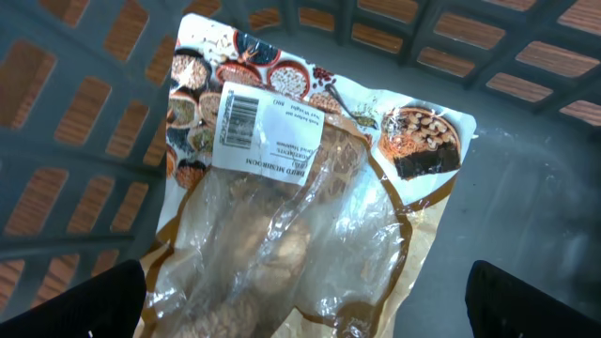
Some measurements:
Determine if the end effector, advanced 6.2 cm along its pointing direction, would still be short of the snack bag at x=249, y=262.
no
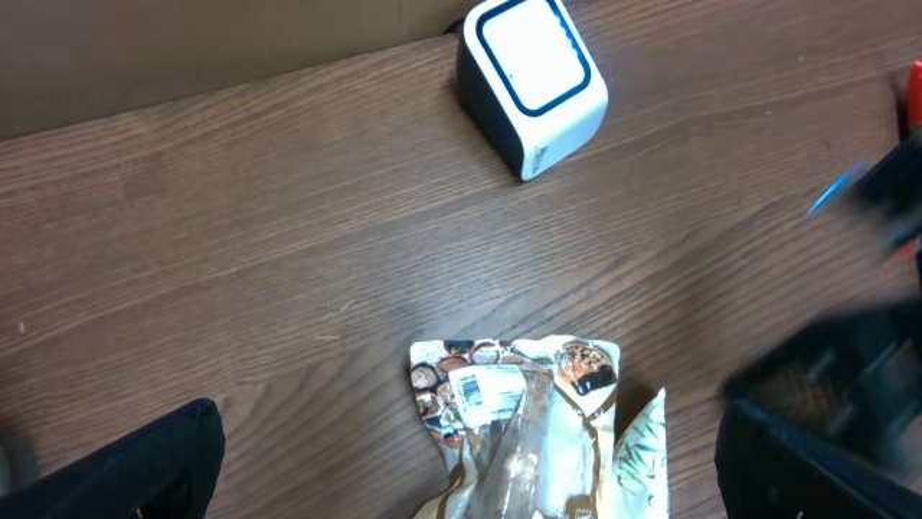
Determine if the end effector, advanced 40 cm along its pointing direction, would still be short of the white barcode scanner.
no
